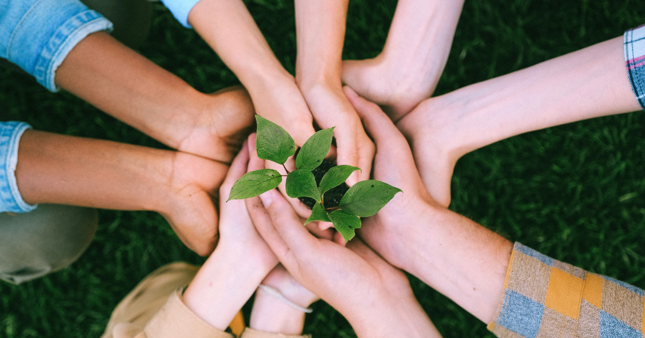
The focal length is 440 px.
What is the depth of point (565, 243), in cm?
56.4
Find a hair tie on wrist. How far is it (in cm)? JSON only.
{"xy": [284, 298], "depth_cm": 45.8}
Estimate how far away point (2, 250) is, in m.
0.43
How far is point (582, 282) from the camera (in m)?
0.37
